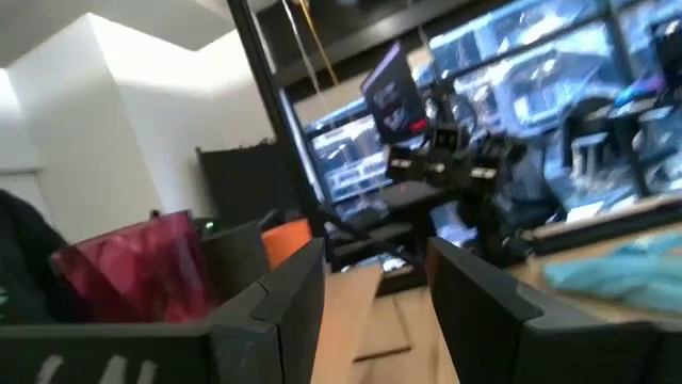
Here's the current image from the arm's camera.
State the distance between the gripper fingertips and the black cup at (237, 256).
9.7 inches.
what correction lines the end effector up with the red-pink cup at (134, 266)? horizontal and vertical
6.2 inches left / 2.9 inches down.
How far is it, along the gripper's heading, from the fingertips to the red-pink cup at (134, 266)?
4.2 inches.
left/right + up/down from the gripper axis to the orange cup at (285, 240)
3.6 inches left / 6.2 inches down.
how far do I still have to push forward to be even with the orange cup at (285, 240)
11.8 inches.
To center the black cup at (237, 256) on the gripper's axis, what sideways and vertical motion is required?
4.5 inches left / 4.5 inches down.
